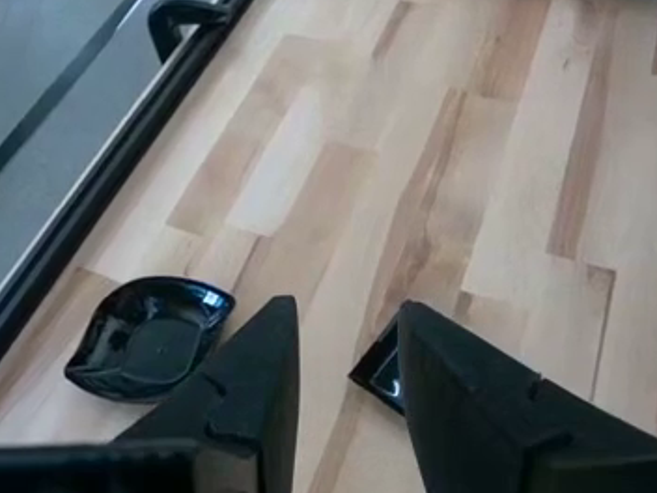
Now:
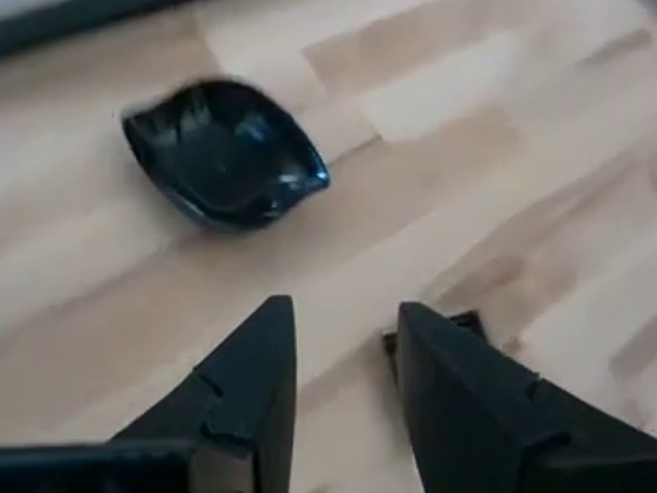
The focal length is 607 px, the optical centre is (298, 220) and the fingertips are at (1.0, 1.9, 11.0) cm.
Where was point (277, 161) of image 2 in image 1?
[188, 316]
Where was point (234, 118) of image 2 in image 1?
[142, 310]
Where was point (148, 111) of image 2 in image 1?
[75, 353]
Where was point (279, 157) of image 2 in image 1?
[183, 314]
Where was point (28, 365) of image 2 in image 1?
out of view
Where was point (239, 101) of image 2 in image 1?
[131, 297]
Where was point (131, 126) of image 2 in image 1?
[71, 373]
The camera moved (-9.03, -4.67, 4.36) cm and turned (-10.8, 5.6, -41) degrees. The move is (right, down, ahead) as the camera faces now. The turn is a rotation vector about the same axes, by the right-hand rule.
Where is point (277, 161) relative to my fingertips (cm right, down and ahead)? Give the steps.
Same point in image 1: (188, 316)
Lens distortion: small
Without the rotation = (188, 316) rotated by (10.8, -5.6, 41) degrees = (133, 92)
Parallax in x = 133 - 277 = -144 px
Pixels from centre = 133 - 298 = -165 px
Depth = (focal length * move right - pixels from centre * move ahead) / parallax = (607 * (-9.03) - (-165) * 4.36) / (-144) = (-5481.21 - (-719.4)) / (-144) = -4761.81 / (-144) = 33.1 cm
Right of the camera = (x - centre x) * depth / focal length = (277 - 298) * 33.1 / 607 = -1.1 cm
Down from the camera = (y - centre y) * depth / focal length = (161 - 220) * 33.1 / 607 = -3.2 cm
Offset = (right, down, depth) - fingertips = (-1.1, -3.2, 33.1) - (1.0, 1.9, 11.0) = (-2.1, -5.1, 22.1) cm
Between the fingers? no
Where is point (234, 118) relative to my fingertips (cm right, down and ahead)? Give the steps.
Same point in image 1: (142, 310)
Lens distortion: small
Without the rotation = (142, 310) rotated by (10.8, -5.6, 41) degrees = (98, 55)
Parallax in x = 98 - 234 = -136 px
Pixels from centre = 98 - 298 = -200 px
Depth = (focal length * move right - pixels from centre * move ahead) / parallax = (607 * (-9.03) - (-200) * 4.36) / (-136) = (-5481.21 - (-872)) / (-136) = -4609.21 / (-136) = 33.9 cm
Right of the camera = (x - centre x) * depth / focal length = (234 - 298) * 33.9 / 607 = -3.6 cm
Down from the camera = (y - centre y) * depth / focal length = (118 - 220) * 33.9 / 607 = -5.7 cm
Offset = (right, down, depth) - fingertips = (-3.6, -5.7, 33.9) - (1.0, 1.9, 11.0) = (-4.6, -7.6, 22.9) cm
Between the fingers? no
